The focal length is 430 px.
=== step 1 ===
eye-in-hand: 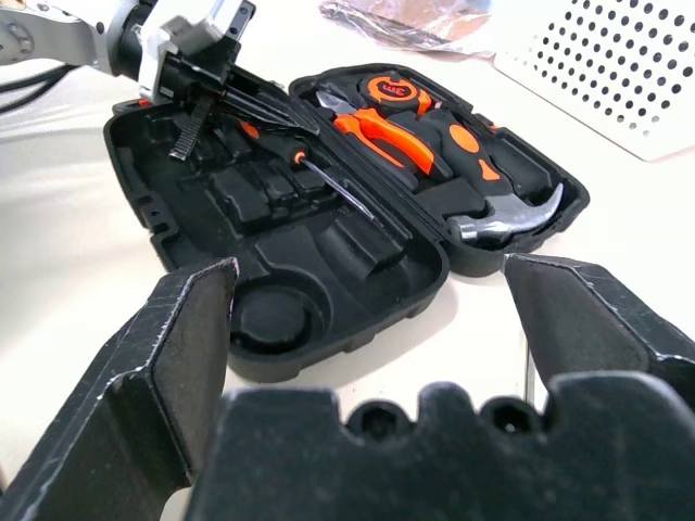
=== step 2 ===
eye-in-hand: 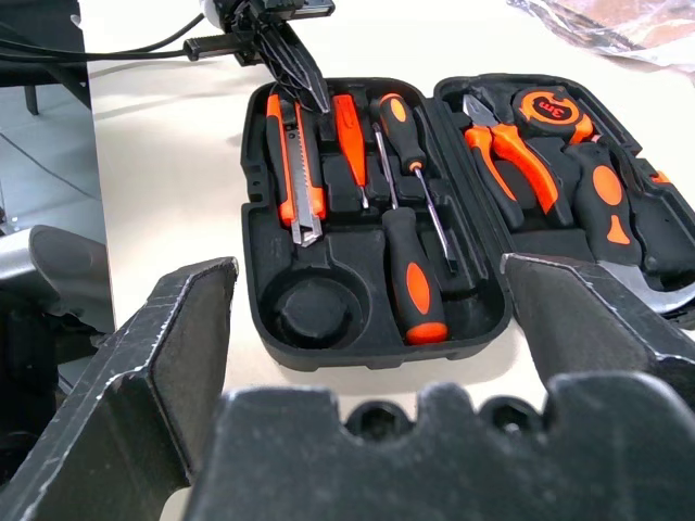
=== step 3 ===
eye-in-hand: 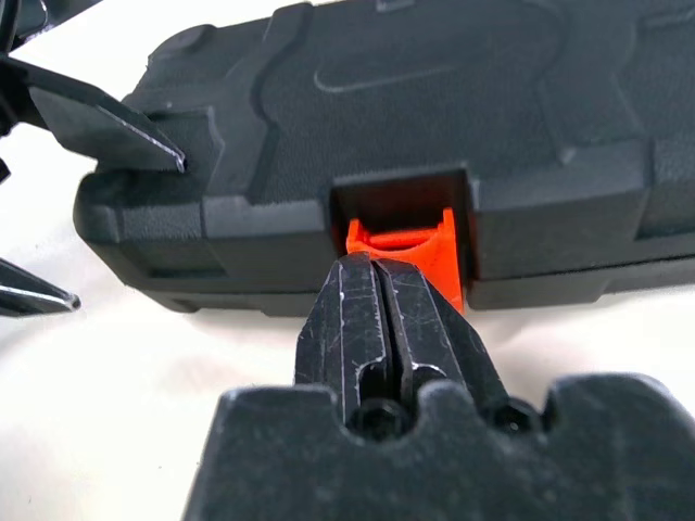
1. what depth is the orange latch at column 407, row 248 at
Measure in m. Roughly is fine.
0.11 meters
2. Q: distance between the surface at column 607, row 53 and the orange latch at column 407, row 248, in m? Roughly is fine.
0.08 meters
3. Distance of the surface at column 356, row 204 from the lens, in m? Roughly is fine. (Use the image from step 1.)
0.28 meters
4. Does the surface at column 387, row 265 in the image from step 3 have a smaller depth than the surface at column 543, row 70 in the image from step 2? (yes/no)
yes
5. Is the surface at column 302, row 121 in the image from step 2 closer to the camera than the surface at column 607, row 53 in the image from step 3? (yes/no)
no
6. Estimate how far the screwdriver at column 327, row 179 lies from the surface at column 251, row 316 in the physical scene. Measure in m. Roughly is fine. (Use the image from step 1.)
0.12 meters
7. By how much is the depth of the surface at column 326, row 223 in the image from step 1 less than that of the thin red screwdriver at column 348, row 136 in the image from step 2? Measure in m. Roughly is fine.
0.05 meters
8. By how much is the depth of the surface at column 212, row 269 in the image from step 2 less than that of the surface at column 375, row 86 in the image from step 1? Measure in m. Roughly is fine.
0.30 meters
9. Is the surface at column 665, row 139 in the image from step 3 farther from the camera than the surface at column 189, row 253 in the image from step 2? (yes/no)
no
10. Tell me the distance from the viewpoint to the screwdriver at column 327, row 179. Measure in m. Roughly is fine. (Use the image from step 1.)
0.29 meters
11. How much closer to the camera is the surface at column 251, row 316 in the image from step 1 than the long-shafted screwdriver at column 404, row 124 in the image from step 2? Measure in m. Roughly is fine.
0.11 meters
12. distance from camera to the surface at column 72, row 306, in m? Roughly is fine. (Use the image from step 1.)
0.22 meters
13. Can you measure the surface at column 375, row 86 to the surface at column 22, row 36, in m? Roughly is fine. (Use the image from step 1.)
0.26 meters
